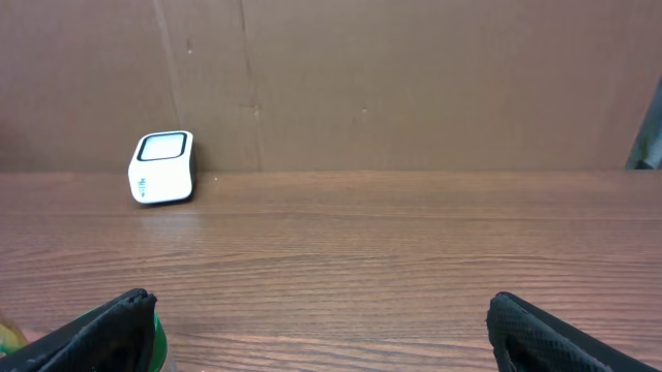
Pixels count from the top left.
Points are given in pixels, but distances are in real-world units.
As the crow flies, the spot at pixel (312, 17) to the spot at pixel (250, 192) is 297mm.
Relative to the camera, the spot at pixel (250, 192) sits at a depth of 562mm.
Straight-line distance, the spot at pixel (167, 68) to the spot at pixel (536, 319): 638mm.
